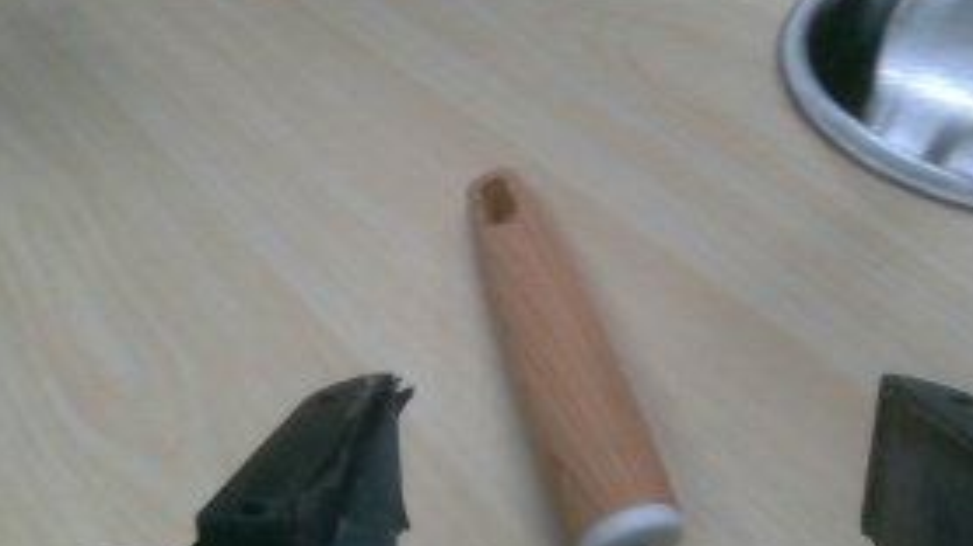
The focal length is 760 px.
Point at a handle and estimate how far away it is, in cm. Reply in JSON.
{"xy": [596, 446], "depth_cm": 14.5}
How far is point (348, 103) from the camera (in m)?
0.256
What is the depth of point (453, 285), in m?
0.204
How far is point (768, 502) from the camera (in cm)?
16.0
